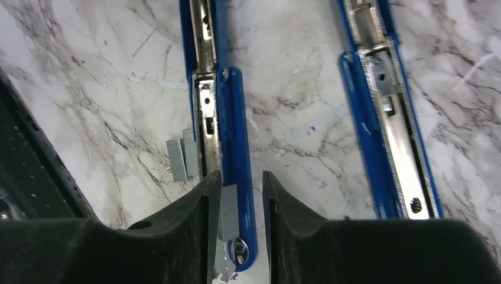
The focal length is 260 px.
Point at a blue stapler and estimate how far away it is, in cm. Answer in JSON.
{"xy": [397, 167], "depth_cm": 13.7}
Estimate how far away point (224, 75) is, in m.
0.16
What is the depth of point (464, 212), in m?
0.16
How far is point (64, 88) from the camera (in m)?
0.22
